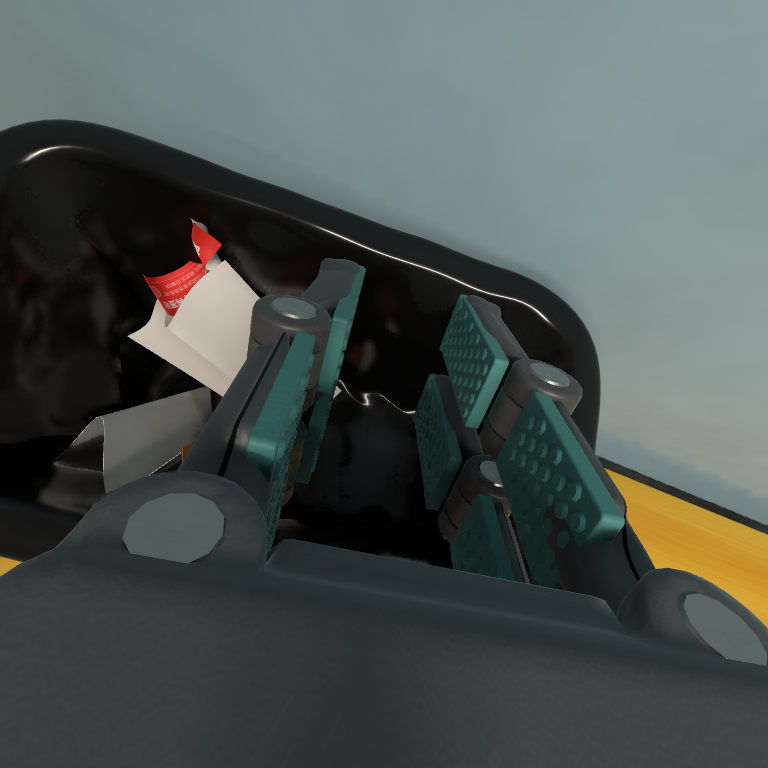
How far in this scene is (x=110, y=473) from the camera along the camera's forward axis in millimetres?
191

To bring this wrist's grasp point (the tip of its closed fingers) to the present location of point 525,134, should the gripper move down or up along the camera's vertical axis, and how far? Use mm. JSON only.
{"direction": "up", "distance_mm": 87}

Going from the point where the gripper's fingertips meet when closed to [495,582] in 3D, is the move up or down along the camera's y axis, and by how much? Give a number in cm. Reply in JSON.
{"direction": "down", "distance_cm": 2.5}

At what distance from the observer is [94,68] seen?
19.3 cm

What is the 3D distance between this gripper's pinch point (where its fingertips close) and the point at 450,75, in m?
0.104

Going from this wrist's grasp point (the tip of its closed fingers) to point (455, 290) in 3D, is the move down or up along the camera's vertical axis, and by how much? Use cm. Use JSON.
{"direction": "up", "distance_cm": 4.3}

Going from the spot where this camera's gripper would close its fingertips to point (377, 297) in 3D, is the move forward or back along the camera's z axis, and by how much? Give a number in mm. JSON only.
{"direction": "forward", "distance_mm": 93}

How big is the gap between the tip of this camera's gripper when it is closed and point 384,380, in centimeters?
19.5

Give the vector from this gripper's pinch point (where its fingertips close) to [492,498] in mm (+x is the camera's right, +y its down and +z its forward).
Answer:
(24, 30, -28)

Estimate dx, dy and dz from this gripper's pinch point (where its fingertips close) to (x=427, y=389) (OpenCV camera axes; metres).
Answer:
(0.013, 0.005, 0.019)

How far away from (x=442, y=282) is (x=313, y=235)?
6.5cm

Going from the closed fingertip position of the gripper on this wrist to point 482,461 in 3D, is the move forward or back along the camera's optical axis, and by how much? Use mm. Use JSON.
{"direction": "back", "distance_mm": 19}

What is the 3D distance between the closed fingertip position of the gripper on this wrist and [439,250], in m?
0.101

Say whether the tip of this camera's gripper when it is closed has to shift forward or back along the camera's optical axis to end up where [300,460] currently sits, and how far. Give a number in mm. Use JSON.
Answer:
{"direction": "back", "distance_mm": 18}

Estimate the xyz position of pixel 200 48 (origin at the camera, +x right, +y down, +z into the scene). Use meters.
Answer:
(-0.072, -0.131, 0.165)

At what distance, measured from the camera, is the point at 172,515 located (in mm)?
38

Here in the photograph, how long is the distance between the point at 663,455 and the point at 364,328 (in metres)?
0.315

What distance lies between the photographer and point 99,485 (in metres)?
0.189

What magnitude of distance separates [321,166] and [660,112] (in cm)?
13.6

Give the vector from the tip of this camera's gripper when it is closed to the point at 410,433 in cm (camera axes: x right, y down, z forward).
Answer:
(1.9, 4.4, 21.9)
